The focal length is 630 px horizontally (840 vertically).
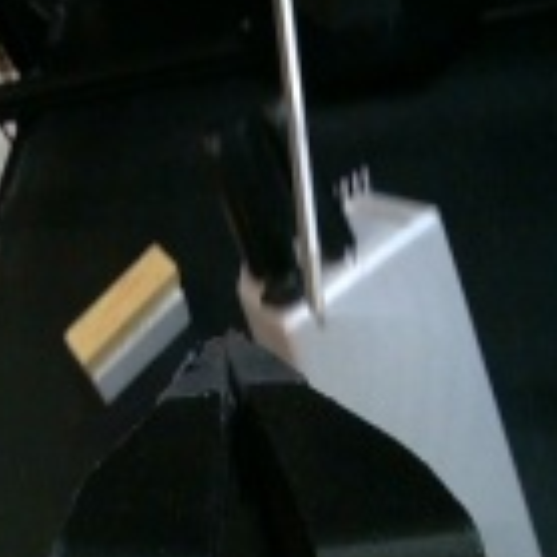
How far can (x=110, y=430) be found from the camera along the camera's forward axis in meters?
0.401

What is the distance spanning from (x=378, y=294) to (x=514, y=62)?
355 millimetres

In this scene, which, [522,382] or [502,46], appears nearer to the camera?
[522,382]

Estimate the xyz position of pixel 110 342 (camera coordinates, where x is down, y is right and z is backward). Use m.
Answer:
(0.031, -0.109, -0.398)

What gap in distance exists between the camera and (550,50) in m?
0.531

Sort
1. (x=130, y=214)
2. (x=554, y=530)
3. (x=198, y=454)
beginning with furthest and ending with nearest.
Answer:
1. (x=130, y=214)
2. (x=554, y=530)
3. (x=198, y=454)

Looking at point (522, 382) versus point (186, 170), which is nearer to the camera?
point (522, 382)

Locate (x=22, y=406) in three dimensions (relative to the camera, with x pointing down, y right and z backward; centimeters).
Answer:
(6.7, -18.0, -42.2)

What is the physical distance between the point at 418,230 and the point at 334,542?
0.178 metres

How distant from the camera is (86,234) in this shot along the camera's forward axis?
510 millimetres

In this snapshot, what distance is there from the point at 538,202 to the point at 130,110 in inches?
14.04

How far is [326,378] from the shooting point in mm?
233

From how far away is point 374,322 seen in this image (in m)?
0.240

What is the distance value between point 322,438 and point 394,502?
0.017m

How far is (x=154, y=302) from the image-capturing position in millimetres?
411

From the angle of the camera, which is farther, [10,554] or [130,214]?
[130,214]

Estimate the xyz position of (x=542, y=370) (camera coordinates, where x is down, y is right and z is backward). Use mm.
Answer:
(40, 151, -383)

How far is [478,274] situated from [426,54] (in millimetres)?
168

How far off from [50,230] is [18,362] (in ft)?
0.351

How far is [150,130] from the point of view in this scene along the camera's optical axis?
1.874 ft

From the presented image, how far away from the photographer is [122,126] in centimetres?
58.2

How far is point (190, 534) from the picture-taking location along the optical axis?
0.075 metres

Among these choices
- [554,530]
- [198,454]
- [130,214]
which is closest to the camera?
[198,454]
